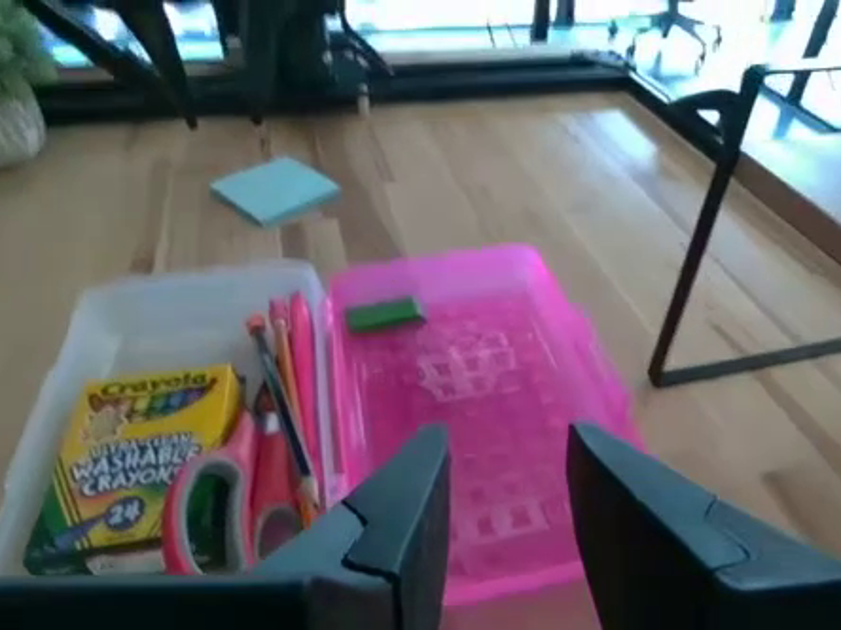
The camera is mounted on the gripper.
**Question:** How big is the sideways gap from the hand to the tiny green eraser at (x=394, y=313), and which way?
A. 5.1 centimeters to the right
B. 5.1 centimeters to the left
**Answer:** B

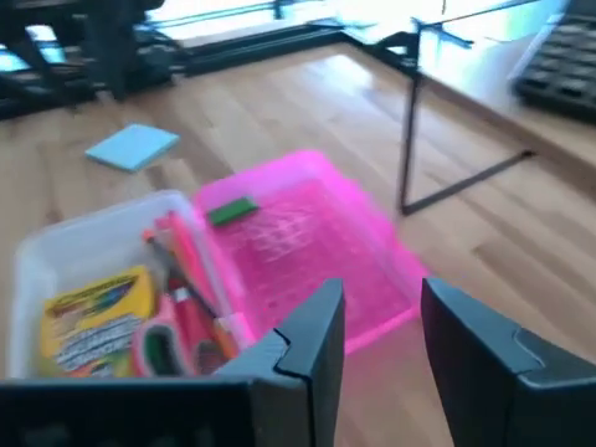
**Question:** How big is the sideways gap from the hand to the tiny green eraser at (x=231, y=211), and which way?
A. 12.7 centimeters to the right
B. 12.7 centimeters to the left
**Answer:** B

